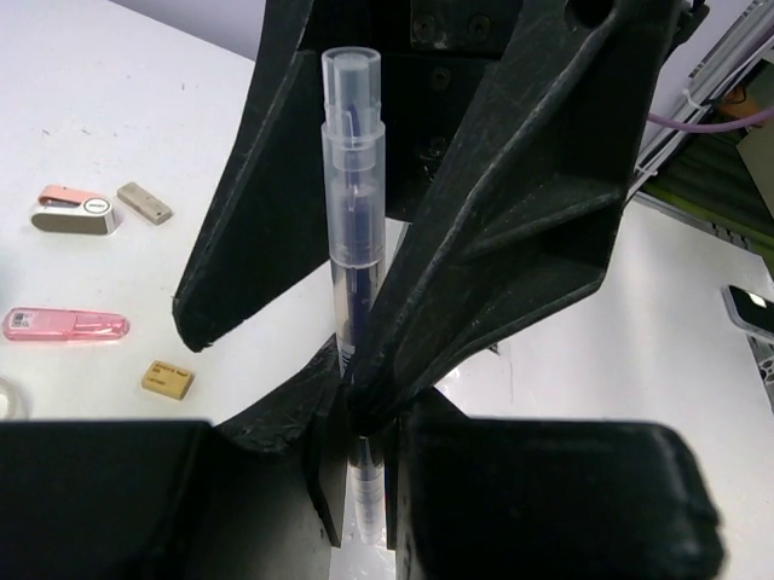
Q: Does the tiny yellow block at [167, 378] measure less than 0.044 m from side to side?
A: Yes
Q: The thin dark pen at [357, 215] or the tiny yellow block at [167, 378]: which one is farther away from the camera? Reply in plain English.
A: Probably the tiny yellow block.
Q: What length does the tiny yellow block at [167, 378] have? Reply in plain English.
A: It's about 0.036 m long.
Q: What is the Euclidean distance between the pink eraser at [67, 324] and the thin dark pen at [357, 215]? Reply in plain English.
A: approx 0.389 m
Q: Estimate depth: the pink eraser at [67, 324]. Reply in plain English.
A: It's 0.380 m away.
